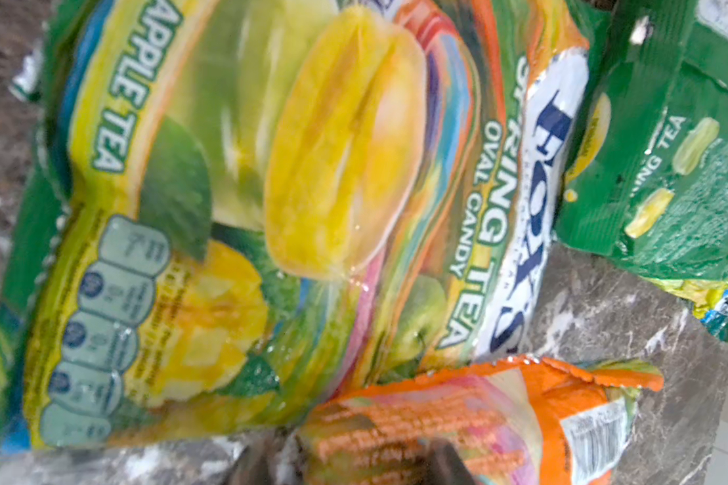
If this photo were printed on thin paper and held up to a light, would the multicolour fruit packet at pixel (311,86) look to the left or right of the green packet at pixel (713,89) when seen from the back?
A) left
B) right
B
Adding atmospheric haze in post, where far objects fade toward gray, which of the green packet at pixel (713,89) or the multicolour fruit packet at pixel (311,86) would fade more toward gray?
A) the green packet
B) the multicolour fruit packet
A
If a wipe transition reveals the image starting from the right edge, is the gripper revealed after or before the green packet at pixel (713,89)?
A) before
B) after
B
